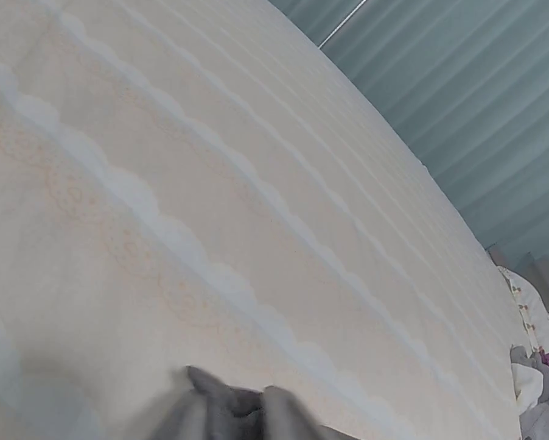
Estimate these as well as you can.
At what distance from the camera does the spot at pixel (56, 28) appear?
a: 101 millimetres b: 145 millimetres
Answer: b
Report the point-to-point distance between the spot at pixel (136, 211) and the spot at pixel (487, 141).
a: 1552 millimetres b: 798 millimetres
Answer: a
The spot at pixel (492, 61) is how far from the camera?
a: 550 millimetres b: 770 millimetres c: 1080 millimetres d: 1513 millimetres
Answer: c
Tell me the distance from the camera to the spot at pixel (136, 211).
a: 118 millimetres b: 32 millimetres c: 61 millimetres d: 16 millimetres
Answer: a
